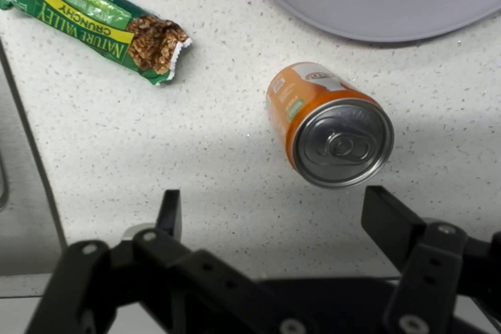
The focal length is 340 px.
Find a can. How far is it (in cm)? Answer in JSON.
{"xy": [330, 121], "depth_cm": 17.7}
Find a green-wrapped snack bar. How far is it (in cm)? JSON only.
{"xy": [138, 40], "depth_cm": 23.6}
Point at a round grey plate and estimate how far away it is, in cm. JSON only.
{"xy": [363, 20], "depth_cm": 23.9}
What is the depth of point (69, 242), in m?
0.35
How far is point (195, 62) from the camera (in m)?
0.26
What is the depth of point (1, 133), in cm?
29.6
